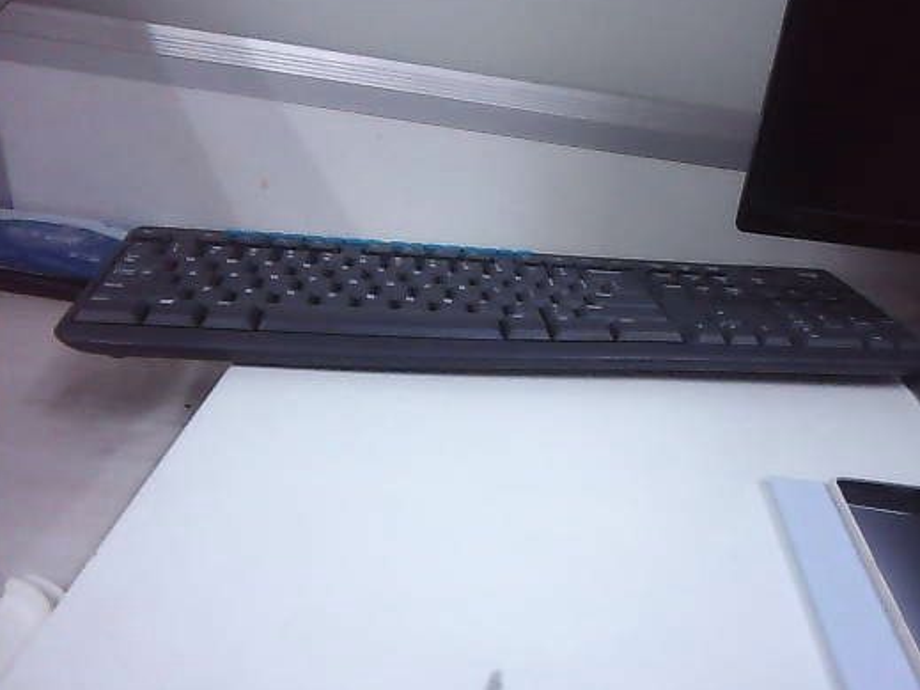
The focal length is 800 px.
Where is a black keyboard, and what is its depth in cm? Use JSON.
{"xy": [272, 298], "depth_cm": 39.0}
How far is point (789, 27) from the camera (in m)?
0.356
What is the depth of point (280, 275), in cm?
40.8
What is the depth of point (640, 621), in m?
0.262
